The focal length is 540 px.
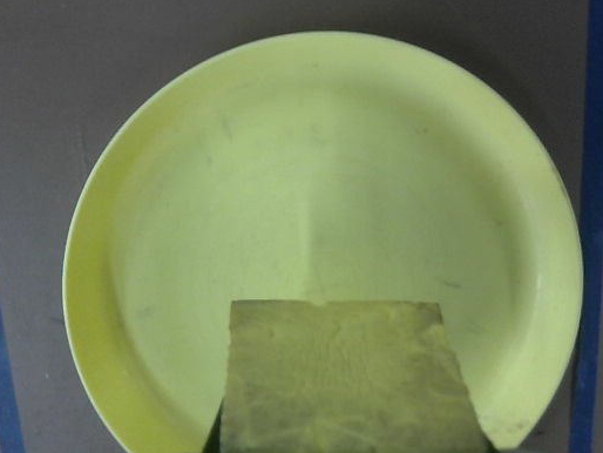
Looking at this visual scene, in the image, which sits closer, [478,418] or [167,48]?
[478,418]

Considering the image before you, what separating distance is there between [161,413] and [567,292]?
16.1cm

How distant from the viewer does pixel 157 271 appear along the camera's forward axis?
206 mm

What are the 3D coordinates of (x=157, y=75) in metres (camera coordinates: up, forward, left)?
(0.054, 0.193, 0.051)

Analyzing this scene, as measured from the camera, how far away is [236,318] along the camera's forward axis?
153mm

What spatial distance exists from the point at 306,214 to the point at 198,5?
83mm

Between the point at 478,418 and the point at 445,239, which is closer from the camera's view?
the point at 478,418

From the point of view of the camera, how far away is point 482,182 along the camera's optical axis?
7.84 inches

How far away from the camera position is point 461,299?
211 mm

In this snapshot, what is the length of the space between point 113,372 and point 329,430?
111 millimetres

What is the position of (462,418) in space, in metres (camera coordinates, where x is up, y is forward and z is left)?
(-0.045, 0.127, -0.038)

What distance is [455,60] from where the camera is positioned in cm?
19.4

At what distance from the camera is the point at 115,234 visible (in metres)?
0.198

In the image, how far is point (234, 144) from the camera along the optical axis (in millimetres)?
196

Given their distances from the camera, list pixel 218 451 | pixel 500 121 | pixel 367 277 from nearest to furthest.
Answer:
1. pixel 218 451
2. pixel 500 121
3. pixel 367 277

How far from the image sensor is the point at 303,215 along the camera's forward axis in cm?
20.2

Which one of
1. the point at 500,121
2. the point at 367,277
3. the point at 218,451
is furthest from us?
the point at 367,277

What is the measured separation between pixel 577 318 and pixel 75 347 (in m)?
0.183

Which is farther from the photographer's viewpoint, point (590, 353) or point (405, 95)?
point (590, 353)

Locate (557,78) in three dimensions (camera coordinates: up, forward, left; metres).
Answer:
(0.054, 0.197, -0.093)

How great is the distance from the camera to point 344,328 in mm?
151

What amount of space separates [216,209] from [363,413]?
0.330 ft
